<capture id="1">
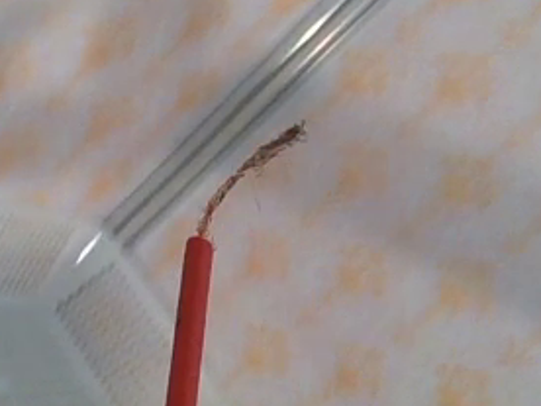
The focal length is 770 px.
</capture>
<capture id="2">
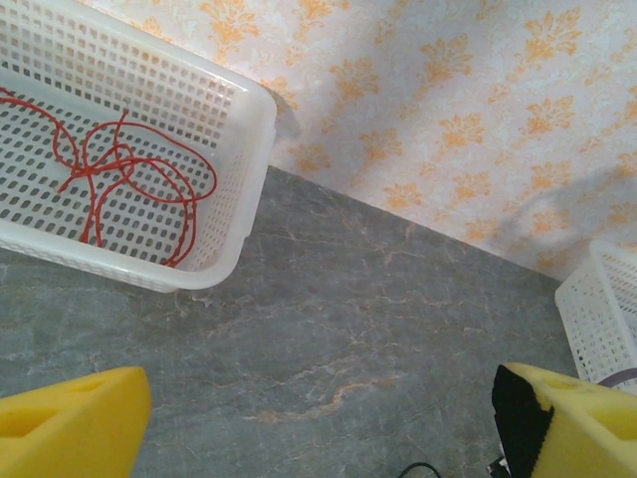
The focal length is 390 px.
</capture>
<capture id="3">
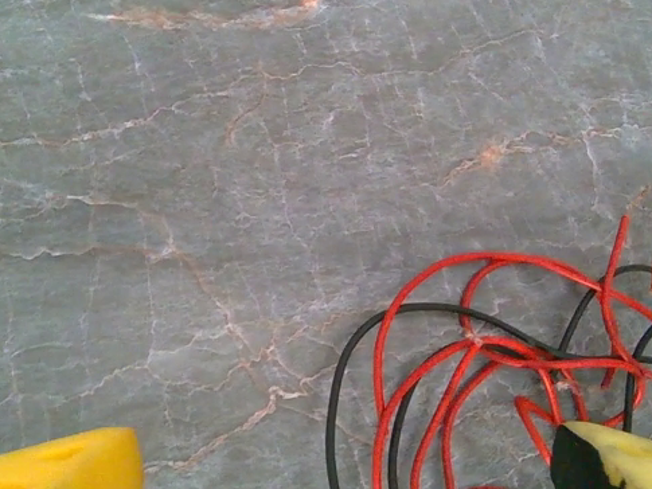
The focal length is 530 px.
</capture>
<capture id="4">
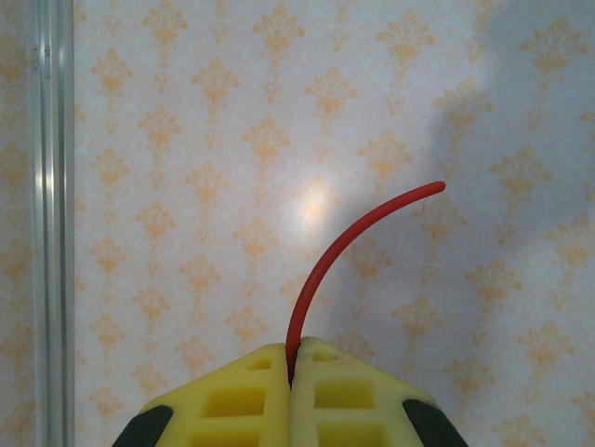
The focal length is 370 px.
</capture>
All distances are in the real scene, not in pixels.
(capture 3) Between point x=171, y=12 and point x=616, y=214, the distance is two hundred thirty-three millimetres.
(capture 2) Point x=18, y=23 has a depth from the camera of three hundred ninety-one millimetres.
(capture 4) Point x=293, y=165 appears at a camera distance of four hundred forty millimetres.
